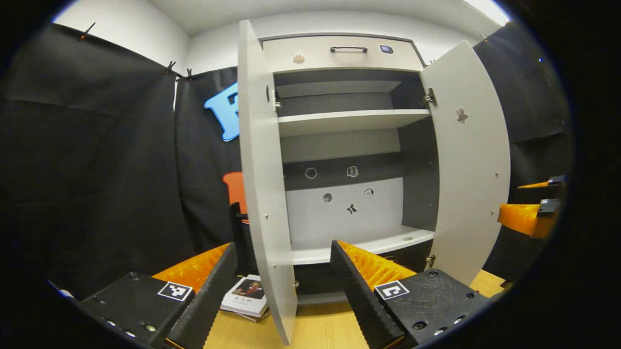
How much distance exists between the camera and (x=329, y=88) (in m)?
0.607

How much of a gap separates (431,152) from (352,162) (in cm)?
30.9

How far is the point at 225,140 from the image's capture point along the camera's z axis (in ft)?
2.802

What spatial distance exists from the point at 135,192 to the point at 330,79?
876mm

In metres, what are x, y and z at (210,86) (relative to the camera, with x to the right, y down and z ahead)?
(-0.527, -0.535, 0.830)

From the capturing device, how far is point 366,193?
74.7cm

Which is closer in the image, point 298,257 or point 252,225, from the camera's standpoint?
point 252,225

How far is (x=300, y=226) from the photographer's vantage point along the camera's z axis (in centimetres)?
74.2

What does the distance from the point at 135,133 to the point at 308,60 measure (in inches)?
29.75

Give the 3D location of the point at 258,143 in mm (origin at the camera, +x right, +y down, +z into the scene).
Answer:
(-67, -46, 239)

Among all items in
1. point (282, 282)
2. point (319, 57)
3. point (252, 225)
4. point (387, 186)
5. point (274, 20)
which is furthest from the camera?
point (274, 20)

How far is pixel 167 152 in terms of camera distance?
708 millimetres

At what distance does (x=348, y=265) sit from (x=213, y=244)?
96.6 centimetres

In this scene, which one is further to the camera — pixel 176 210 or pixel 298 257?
pixel 176 210

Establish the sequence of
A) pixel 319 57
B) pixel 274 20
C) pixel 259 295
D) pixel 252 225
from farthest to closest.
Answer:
pixel 274 20 → pixel 259 295 → pixel 319 57 → pixel 252 225

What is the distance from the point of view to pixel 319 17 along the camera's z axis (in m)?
1.053

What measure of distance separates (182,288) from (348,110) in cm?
75.5

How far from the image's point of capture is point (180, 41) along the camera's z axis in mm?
994

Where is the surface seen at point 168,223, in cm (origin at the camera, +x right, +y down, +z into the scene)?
(-62.6, 27.2, 67.0)

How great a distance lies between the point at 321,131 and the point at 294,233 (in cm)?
45.9

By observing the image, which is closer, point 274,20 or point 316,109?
point 316,109

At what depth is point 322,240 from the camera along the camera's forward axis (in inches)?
28.86

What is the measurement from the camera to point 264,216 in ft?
0.764
